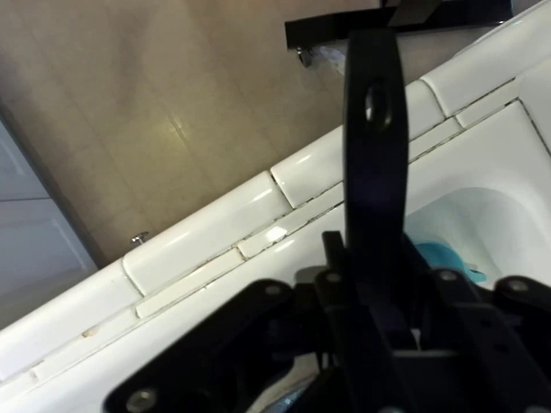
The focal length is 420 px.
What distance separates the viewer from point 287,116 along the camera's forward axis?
1303 mm

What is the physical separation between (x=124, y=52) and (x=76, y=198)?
48.2cm

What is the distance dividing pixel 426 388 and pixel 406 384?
0.012m

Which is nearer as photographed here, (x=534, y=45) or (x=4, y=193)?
(x=534, y=45)

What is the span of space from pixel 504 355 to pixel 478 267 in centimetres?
50.0

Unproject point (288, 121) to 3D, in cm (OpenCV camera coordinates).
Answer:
(4.2, -26.2, 130.3)

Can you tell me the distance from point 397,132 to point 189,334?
0.080 m

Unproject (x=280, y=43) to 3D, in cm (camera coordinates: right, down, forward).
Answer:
(1.5, -49.9, 129.4)

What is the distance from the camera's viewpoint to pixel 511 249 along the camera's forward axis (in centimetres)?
45.4

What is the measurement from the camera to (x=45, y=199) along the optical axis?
1.219m

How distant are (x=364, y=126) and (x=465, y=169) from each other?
27.8 centimetres

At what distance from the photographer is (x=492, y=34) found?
0.363 metres

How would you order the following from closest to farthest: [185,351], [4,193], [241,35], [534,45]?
[185,351] → [534,45] → [4,193] → [241,35]

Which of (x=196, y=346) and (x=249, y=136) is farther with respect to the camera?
(x=249, y=136)

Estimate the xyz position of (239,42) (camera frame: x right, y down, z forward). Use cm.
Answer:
(-11.1, -50.6, 130.3)

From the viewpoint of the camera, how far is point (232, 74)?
4.296ft

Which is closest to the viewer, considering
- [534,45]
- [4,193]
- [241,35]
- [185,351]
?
[185,351]

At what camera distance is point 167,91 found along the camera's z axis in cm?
132.6

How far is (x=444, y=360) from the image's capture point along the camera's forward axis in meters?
0.093

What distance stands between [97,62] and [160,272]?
117.2 centimetres

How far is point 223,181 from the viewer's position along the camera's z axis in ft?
4.343

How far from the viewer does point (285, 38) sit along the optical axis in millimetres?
1165
